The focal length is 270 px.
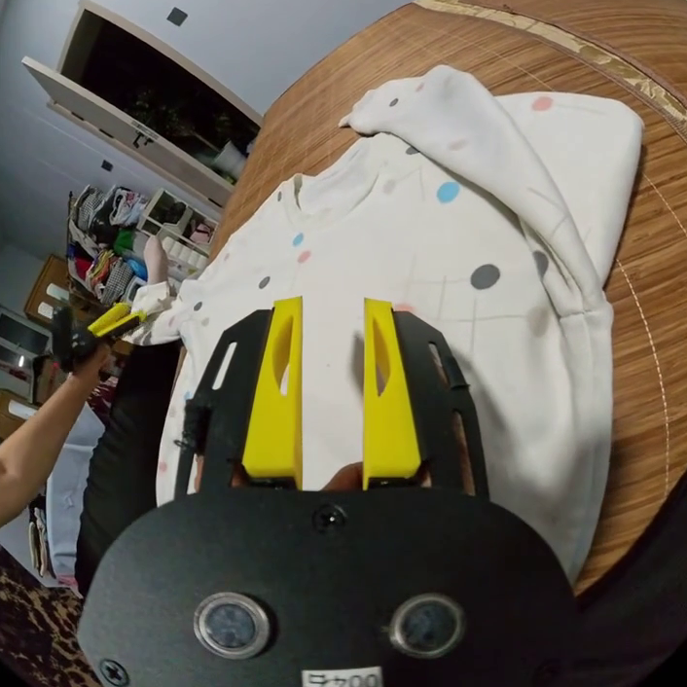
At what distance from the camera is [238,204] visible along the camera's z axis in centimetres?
66.5

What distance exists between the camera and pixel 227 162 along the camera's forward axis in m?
2.789

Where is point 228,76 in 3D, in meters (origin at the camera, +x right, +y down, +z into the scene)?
(-0.810, -1.836, 1.216)

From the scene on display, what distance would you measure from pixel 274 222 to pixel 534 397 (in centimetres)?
46.6

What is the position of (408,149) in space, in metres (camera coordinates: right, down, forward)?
(0.083, -0.240, 0.283)

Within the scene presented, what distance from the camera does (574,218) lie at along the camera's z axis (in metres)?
0.145

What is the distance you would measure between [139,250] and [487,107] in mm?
3053

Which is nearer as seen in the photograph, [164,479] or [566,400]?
[566,400]

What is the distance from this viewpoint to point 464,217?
21.2cm

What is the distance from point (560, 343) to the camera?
0.463ft

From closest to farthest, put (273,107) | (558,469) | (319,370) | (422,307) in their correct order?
1. (558,469)
2. (422,307)
3. (319,370)
4. (273,107)

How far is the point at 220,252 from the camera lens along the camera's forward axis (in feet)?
1.871

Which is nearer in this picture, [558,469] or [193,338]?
[558,469]

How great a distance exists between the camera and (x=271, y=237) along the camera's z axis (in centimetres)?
44.2

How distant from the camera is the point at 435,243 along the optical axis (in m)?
0.226

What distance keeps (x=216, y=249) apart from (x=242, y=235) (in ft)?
0.563

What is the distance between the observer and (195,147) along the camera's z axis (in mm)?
2602

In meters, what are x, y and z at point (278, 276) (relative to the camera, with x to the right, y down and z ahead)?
(-0.095, -0.097, 0.384)

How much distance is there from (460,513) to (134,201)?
3196 mm

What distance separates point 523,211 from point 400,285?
123 millimetres

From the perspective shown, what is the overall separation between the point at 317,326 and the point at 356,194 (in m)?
0.186

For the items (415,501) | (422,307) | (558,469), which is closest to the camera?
(415,501)

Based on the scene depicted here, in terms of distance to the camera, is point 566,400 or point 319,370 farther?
point 319,370
